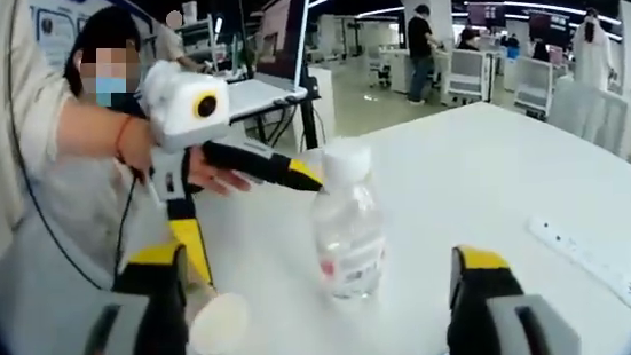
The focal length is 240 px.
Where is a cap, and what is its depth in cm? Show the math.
Location: (346, 157)
Endpoints: (323, 163), (370, 163)
Apparent size = 370 - 323 = 47 px
Real size ≈ 2.9 cm
Distance = focal length · real size / apparent size = 240 · 2.9 / 47 = 14.8 cm
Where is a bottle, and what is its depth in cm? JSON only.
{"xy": [346, 212], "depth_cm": 15.3}
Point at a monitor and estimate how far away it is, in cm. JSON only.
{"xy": [279, 38], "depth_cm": 52.8}
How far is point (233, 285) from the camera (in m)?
0.24
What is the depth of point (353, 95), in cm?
413.1
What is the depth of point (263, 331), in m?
0.18
